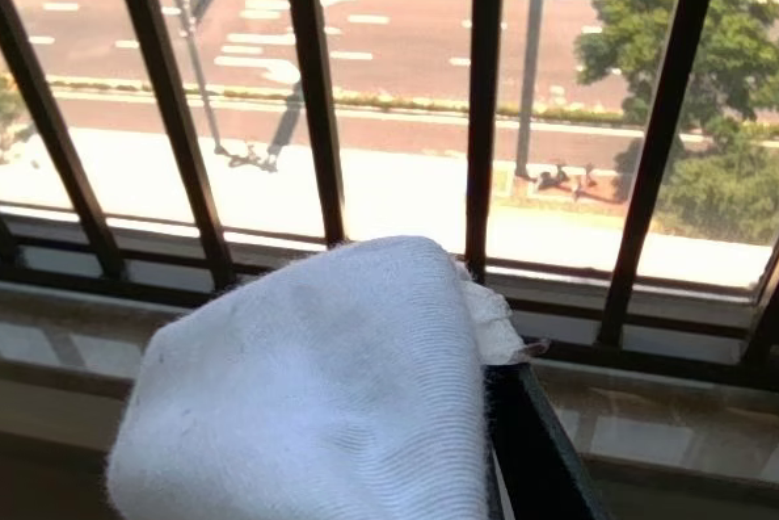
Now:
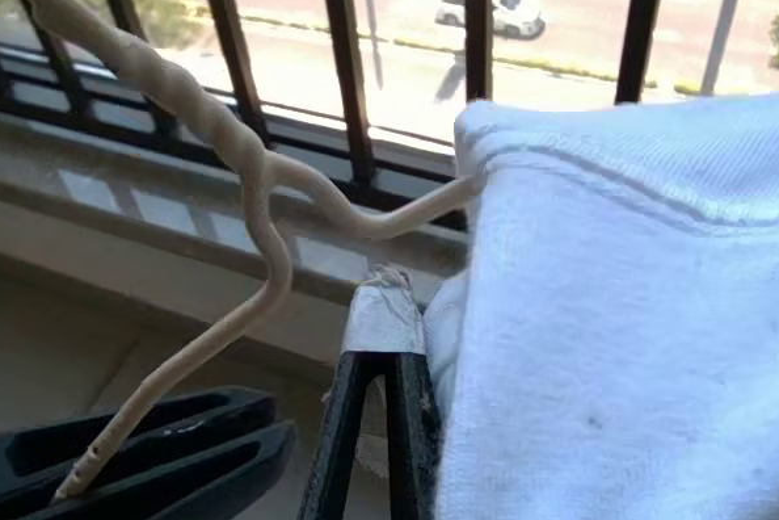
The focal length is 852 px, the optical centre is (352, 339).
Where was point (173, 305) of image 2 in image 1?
out of view
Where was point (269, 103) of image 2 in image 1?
[9, 207]
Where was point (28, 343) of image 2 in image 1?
out of view
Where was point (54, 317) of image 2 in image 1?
out of view
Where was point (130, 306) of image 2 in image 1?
out of view
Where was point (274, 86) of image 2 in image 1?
[10, 190]
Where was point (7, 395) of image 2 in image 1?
out of view
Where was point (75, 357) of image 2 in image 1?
out of view
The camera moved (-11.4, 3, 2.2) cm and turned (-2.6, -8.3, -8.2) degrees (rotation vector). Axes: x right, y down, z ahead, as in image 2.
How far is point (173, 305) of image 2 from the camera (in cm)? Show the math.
In image 1: out of view, so can't triangulate
Depth ≈ 112.1 cm
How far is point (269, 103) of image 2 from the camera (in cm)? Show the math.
In image 1: (9, 207)
Lens distortion: small
Corrected for the turn = (9, 207) rotated by (2.6, 8.3, 8.2) degrees = (166, 136)
Parallax in x = 166 - 269 = -103 px
Pixels from centre = 166 - 352 = -186 px
Depth = (focal length · move right - pixels from centre · move ahead) / parallax = (852 · (-11.4) - (-186) · 2.2) / (-103) = (-9712.8 - (-409.2)) / (-103) = -9303.6 / (-103) = 90.3 cm
